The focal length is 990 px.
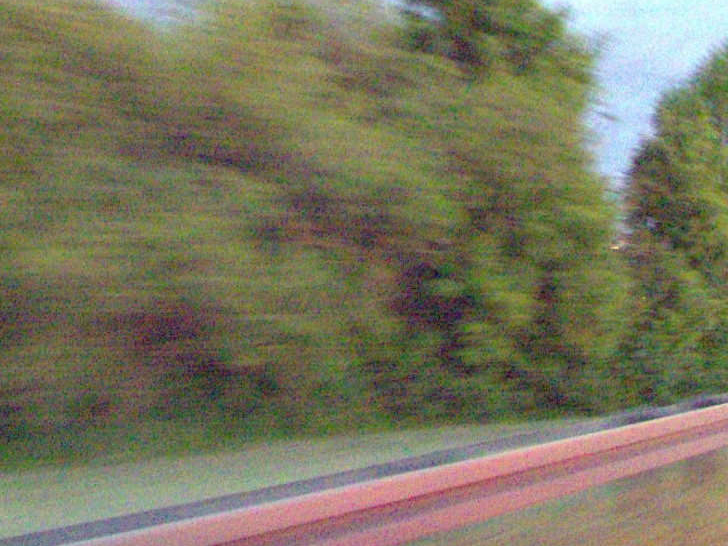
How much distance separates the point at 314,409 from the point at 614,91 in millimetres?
6775

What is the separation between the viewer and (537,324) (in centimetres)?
1707

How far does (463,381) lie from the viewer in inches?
640

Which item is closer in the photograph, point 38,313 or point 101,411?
point 38,313

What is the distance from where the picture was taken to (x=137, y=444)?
1294cm

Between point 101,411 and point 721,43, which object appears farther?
point 721,43

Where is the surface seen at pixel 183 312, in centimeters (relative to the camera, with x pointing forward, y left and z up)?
(1345, 248, -53)

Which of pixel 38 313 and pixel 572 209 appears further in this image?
pixel 572 209

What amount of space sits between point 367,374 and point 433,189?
297 cm

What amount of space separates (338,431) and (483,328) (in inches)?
107

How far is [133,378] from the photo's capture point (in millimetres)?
12884

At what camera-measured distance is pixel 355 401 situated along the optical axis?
15849mm

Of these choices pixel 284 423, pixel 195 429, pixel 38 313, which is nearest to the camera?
pixel 38 313

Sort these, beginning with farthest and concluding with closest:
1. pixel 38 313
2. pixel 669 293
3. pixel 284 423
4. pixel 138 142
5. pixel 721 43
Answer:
pixel 721 43
pixel 669 293
pixel 284 423
pixel 138 142
pixel 38 313

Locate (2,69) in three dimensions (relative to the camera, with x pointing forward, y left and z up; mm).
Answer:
(13203, 5004, 2745)

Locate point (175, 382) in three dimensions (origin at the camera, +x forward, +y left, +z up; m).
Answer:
(15.03, 2.89, -1.62)

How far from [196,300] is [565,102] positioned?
20.3 ft

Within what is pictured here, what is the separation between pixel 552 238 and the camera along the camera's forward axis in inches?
655

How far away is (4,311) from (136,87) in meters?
3.45

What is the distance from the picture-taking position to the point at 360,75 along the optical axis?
17339mm

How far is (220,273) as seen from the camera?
1146 centimetres

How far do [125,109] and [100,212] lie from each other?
2616mm

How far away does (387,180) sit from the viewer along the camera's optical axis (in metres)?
13.0
